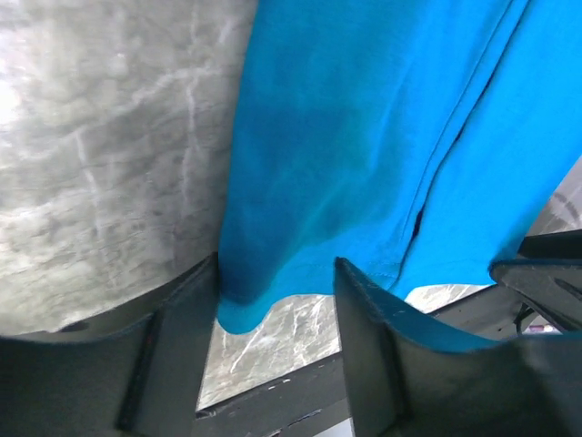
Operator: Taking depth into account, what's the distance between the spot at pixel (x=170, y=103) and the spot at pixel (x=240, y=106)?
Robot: approx. 2.1 cm
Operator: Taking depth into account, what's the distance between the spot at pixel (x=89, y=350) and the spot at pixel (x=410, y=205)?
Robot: approx. 15.5 cm
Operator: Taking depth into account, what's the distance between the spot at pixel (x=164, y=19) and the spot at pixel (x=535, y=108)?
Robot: approx. 17.5 cm
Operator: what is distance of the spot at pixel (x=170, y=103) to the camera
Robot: approx. 10.6 cm
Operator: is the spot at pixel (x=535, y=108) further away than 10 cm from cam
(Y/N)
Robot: Y
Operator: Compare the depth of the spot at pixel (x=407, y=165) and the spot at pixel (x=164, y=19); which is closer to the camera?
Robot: the spot at pixel (x=164, y=19)
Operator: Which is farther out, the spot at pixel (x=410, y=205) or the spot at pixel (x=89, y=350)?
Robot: the spot at pixel (x=410, y=205)
